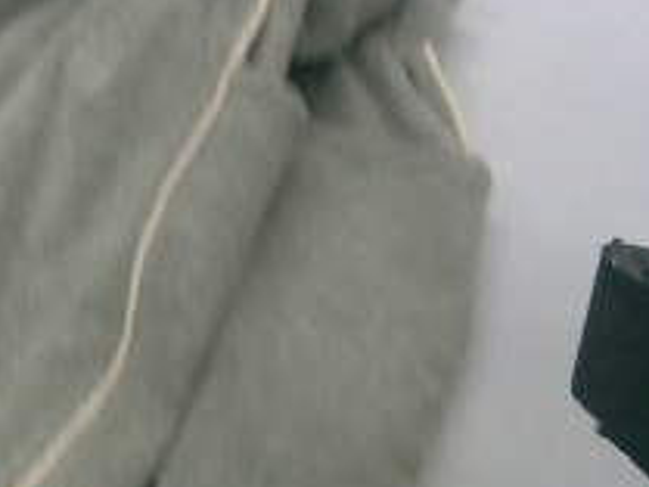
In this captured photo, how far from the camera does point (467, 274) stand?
21.1 cm

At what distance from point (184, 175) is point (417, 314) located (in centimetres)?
7.9

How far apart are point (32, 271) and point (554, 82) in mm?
195

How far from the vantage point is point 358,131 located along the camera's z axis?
0.241 m

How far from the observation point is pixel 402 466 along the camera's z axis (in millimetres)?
173

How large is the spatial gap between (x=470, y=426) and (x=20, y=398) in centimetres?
12.0

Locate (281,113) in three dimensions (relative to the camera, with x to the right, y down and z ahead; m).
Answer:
(-0.014, -0.040, 0.211)

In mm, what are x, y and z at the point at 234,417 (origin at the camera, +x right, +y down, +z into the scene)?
(-24, 46, 176)

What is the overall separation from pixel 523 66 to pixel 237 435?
17.8 centimetres

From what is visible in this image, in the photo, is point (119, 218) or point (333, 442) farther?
point (119, 218)

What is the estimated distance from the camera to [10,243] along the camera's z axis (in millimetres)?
194

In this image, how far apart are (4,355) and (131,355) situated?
38 mm

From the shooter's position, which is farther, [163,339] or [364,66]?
[364,66]

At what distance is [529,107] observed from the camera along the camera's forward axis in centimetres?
25.8

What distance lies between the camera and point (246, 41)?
8.60 inches

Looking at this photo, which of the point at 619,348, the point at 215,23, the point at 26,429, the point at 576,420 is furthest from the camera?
the point at 215,23

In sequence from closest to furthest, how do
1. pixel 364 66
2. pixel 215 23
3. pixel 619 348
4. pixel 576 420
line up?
pixel 619 348
pixel 576 420
pixel 215 23
pixel 364 66

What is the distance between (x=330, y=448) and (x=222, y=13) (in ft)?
0.475

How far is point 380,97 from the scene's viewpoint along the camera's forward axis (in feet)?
0.817

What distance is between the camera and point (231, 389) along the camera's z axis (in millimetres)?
181

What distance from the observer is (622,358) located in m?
0.088

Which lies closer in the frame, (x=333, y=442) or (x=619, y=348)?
(x=619, y=348)

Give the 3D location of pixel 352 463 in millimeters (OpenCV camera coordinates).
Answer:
(7, 55, 170)
